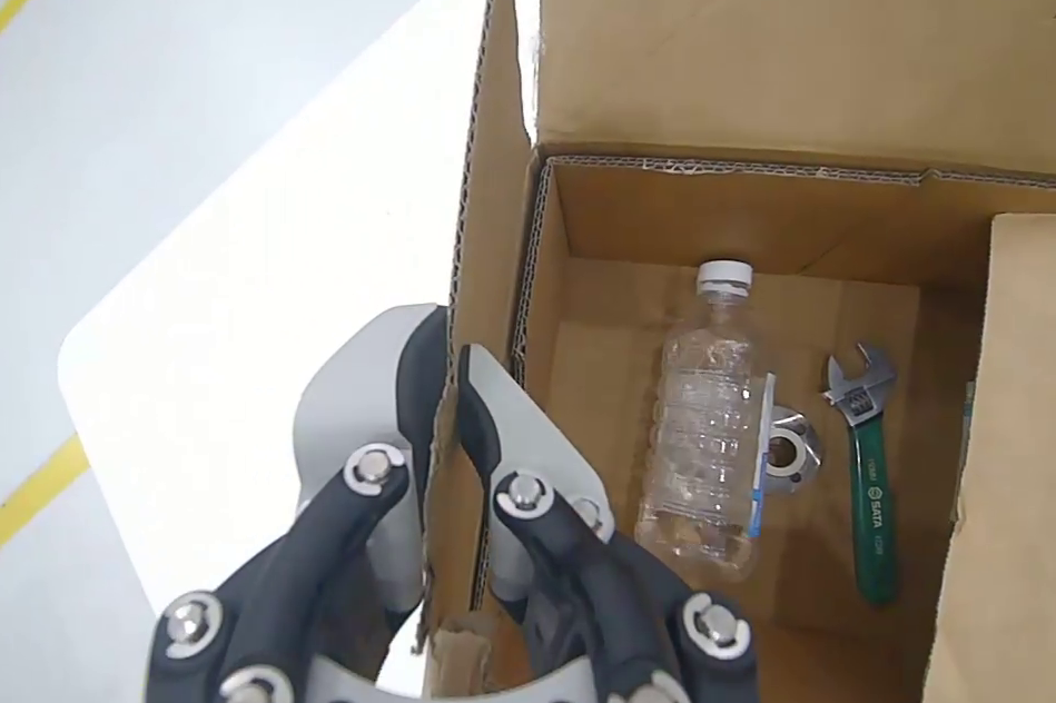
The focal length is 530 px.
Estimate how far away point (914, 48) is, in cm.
16.7
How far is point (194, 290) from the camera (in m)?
0.51
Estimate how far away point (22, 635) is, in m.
1.35
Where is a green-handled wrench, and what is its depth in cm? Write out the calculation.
Location: (869, 497)
Opposite edges: (859, 344), (861, 595)
Size in pixels = sqrt((861 - 859)^2 + (595 - 344)^2) = 251 px
Actual size: about 13.5 cm
Distance = focal length * actual size / size in pixels = 530 * 13.5 / 251 = 28.5 cm
